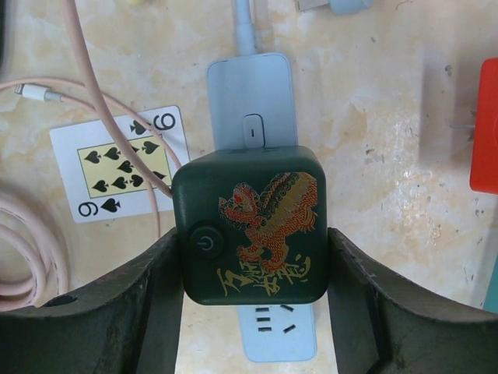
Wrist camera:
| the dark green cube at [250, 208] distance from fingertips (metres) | 0.033 |
